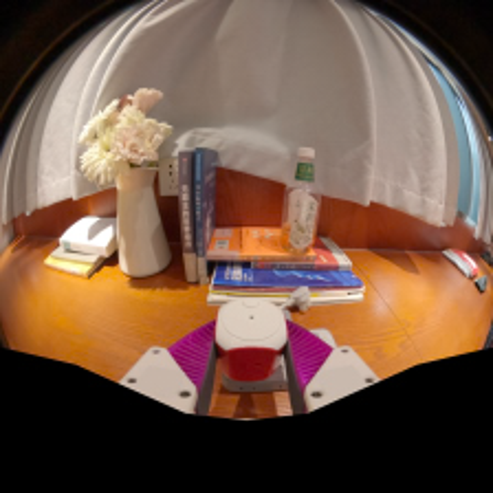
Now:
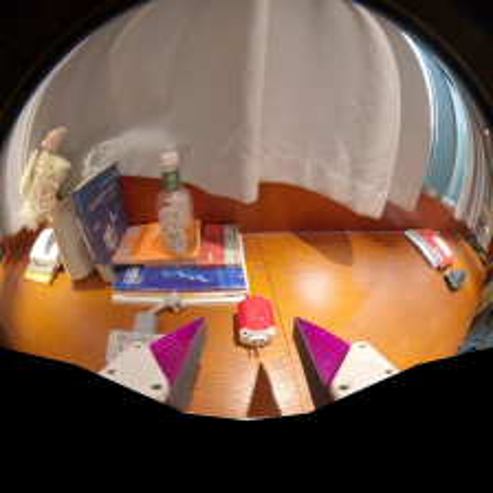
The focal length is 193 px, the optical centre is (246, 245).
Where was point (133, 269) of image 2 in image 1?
[234, 267]
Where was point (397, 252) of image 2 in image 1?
[442, 266]
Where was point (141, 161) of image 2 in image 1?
[250, 157]
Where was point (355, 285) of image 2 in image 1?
[426, 287]
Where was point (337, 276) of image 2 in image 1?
[413, 281]
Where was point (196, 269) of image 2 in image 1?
[311, 270]
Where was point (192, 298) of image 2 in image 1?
[316, 296]
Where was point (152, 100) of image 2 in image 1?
[262, 102]
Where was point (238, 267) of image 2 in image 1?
[349, 269]
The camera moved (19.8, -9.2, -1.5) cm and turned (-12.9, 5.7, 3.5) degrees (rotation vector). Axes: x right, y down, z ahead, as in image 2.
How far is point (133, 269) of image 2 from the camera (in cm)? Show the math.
In image 1: (234, 267)
Lens distortion: too large to triangulate
Depth ≈ 38.0 cm
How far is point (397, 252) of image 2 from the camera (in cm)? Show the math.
In image 1: (442, 266)
Lens distortion: too large to triangulate
Depth ≈ 51.7 cm
